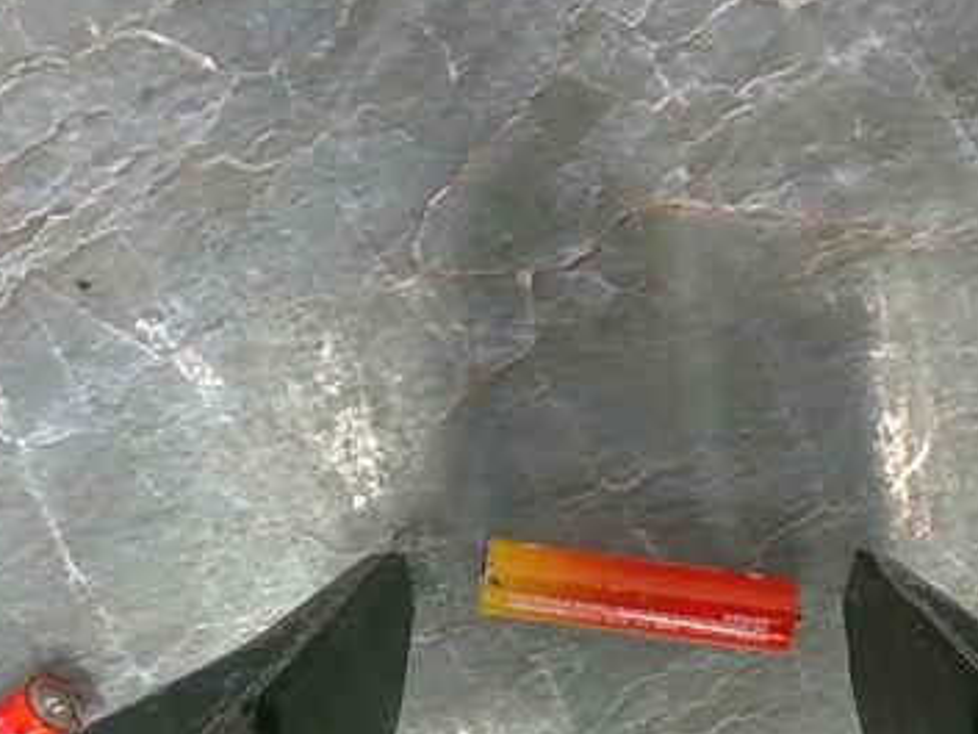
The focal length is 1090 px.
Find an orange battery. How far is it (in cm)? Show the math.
Location: (544, 583)
Endpoints: (484, 575), (795, 616)
Size in the image = sqrt((795 - 484)^2 + (616 - 575)^2) = 314 px
Actual size ≈ 4.3 cm
Depth = focal length * actual size / size in the image = 1090 * 4.3 / 314 = 14.9 cm
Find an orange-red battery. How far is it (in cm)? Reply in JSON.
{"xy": [40, 713], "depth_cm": 14.8}
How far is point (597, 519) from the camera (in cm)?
15.2
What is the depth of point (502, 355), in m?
0.147
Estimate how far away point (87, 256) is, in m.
0.145
